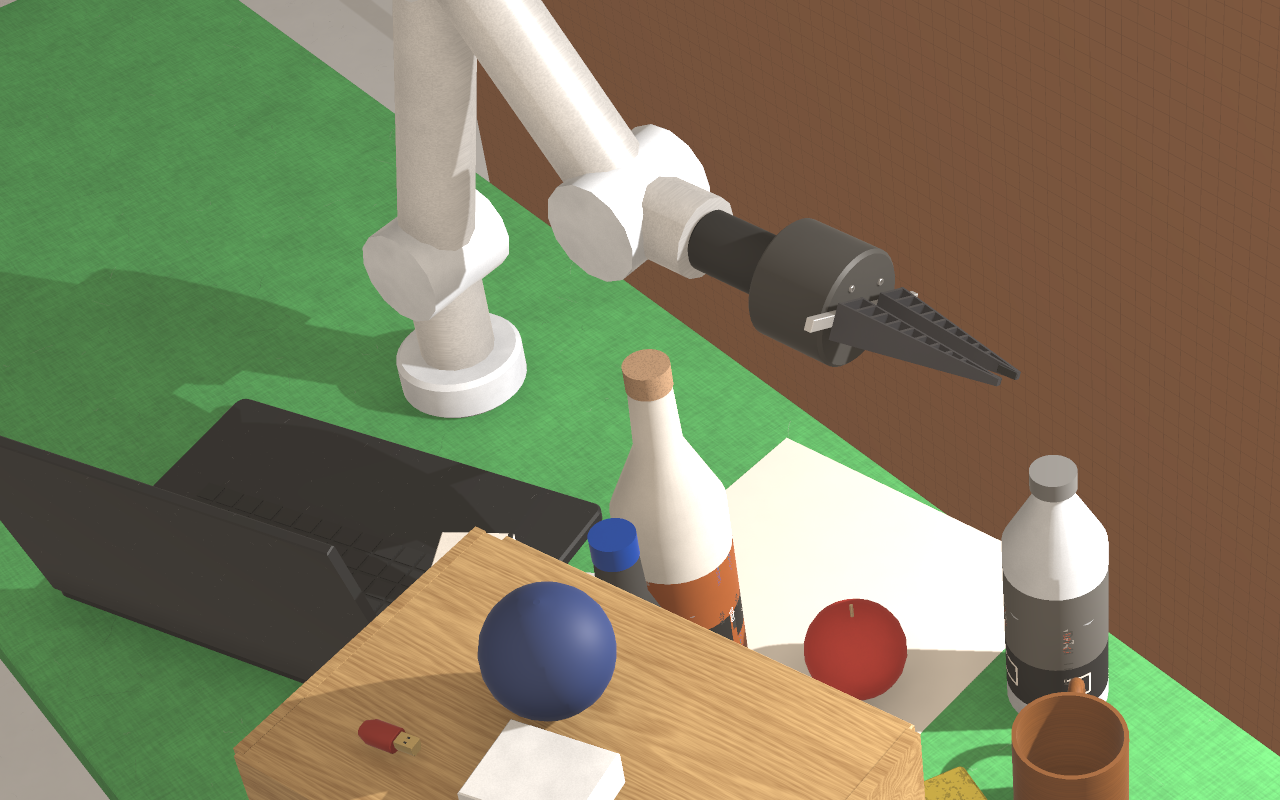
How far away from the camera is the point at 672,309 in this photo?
2830 millimetres

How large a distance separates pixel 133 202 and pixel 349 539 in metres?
0.56

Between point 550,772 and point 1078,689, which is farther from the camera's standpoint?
point 1078,689

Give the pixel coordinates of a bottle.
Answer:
(1055,589)

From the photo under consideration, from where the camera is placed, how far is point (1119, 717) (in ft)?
4.88

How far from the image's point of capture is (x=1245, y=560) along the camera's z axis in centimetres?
211.3

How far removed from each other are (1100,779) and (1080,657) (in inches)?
4.71

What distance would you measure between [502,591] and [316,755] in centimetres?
14.6

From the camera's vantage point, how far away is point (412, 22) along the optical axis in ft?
5.48

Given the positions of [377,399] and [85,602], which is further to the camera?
[377,399]

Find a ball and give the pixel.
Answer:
(547,651)

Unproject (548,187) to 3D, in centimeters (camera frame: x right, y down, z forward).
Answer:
(-11.3, -26.2, 295.6)

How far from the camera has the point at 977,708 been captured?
1620 millimetres

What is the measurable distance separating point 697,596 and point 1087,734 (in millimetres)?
262

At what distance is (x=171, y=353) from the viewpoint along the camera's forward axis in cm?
204.0

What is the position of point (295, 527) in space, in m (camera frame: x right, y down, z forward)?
(-0.263, 0.097, 1.829)

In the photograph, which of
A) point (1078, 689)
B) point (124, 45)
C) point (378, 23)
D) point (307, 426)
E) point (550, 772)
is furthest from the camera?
point (378, 23)

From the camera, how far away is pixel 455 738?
1.26 meters

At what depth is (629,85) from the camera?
2.65 meters
